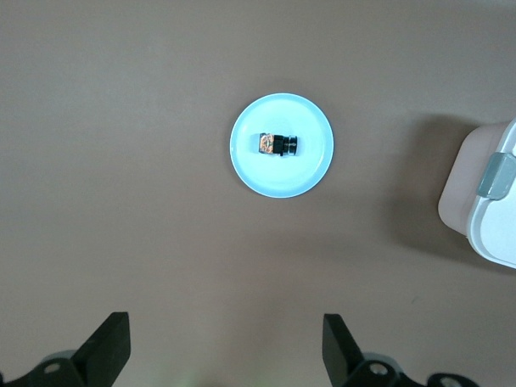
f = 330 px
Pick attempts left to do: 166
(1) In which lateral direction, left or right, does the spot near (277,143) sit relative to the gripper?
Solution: right
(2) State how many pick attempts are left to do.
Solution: 166 pick attempts
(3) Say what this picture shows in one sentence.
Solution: A light blue plate with a small black-ended object on it sits on a plain grey-brown surface, with a white container at the right edge and two dark gripper fingers at the bottom.
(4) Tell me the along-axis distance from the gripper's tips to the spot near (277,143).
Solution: 424 millimeters
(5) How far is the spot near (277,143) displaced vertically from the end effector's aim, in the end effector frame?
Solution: up 137 millimeters
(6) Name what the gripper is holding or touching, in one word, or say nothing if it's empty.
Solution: Nothing
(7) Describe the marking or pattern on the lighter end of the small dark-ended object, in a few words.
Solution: Mottled tan and dark print
